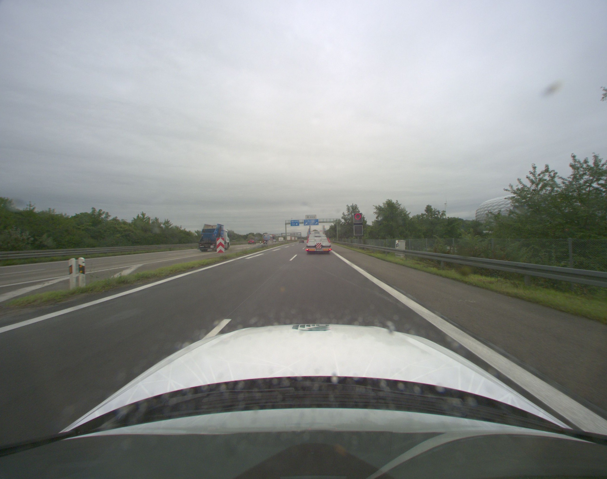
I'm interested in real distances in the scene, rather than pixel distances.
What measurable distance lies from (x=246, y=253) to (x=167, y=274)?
13.8 metres

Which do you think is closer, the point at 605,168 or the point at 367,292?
the point at 367,292

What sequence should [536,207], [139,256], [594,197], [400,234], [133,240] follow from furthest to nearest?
[400,234] > [133,240] > [139,256] > [536,207] > [594,197]

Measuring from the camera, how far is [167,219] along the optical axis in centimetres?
4532

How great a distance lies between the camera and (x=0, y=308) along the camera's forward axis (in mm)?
5289

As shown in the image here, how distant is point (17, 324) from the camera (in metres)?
4.31

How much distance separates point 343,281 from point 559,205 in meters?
15.0

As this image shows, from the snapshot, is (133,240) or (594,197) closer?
(594,197)

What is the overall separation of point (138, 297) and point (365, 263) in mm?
10991

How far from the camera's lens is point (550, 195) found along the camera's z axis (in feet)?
43.8

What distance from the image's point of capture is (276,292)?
6.58m

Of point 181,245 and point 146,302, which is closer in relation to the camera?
point 146,302

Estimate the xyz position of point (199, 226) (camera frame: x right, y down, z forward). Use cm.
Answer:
(-1435, -151, 3011)

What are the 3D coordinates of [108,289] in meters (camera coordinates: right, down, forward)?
(-6.27, 1.59, 7.13)

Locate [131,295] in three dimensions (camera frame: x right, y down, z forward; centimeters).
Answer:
(-494, 160, 638)

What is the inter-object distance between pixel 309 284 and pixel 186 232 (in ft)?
159

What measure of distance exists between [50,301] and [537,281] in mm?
14208

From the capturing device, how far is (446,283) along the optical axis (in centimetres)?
764

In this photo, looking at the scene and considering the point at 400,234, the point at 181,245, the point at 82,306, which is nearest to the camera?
the point at 82,306

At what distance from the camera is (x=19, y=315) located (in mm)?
4860

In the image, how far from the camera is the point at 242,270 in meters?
11.1

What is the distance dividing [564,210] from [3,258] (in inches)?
1332

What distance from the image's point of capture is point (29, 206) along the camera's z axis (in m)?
22.7
